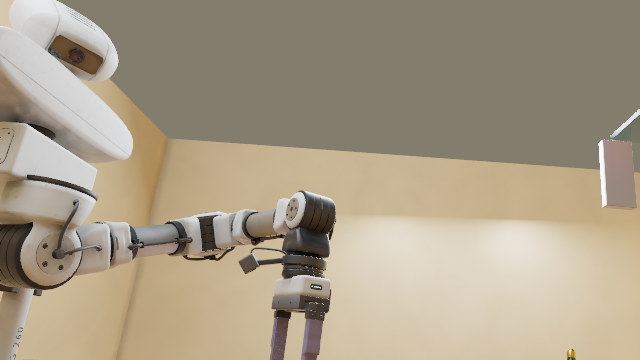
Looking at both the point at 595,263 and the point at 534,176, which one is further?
the point at 534,176

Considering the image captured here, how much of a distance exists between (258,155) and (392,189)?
75.5cm

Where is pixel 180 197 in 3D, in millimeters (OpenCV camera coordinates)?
(-761, 95, 2662)

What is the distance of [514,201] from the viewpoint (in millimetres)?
2454

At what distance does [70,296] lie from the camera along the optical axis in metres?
2.027

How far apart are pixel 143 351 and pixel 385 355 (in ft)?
3.893

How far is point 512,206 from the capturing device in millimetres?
2447

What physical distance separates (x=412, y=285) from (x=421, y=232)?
0.268 m

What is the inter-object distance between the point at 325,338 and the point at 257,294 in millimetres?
401

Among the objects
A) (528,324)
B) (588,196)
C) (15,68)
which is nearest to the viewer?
(15,68)

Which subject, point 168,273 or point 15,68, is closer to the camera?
point 15,68

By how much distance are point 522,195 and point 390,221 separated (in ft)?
2.213

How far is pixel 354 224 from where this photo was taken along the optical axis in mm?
2506

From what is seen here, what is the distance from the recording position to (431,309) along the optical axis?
2.329 metres

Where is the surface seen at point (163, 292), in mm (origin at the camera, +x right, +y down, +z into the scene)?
(-801, 576, 2500)

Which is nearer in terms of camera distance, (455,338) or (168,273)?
(455,338)

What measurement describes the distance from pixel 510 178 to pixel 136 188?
6.257 feet

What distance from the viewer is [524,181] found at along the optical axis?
2.482m

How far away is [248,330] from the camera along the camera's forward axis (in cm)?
239.1

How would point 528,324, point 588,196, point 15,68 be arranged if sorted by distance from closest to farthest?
1. point 15,68
2. point 528,324
3. point 588,196

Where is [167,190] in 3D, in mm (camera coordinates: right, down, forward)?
(-838, 58, 2685)

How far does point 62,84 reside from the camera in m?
0.788

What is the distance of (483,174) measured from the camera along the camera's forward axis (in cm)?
251.7
